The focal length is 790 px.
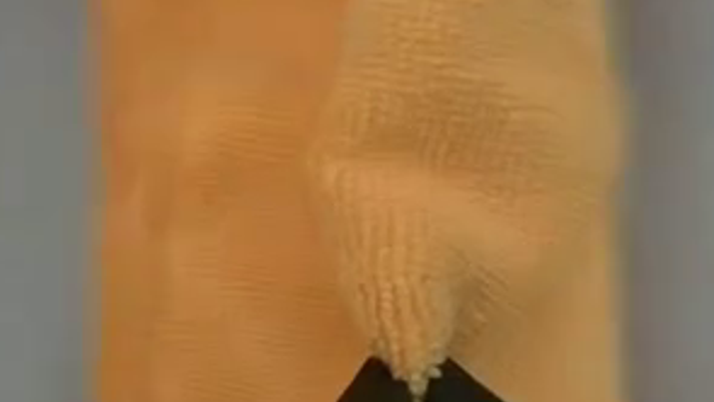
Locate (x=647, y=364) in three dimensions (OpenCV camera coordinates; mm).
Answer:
(58, 33, 155)

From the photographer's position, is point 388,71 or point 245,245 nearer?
point 388,71

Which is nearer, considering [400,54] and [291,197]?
[400,54]

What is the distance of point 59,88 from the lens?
16.3 centimetres

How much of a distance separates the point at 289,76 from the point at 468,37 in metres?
0.049

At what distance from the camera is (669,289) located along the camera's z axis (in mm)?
161

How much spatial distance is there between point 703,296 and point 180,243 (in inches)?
4.22

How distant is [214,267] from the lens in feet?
0.505

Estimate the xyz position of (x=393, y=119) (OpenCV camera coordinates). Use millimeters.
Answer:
(6, -13, 128)

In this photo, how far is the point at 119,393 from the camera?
0.146m

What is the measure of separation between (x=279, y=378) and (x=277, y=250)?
25 mm

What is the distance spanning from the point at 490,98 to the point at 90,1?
0.092 meters

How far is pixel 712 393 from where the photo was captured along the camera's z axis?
6.07 inches

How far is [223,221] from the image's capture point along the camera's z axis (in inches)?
6.18

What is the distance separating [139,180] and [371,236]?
6.4 cm

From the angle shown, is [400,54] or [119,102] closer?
[400,54]

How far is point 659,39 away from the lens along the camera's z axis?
181 mm

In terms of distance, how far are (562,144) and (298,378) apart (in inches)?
2.50

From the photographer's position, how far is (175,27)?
171mm

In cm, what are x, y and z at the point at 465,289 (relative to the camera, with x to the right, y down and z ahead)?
(1.6, 1.3, 11.5)

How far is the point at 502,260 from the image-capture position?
0.122 m
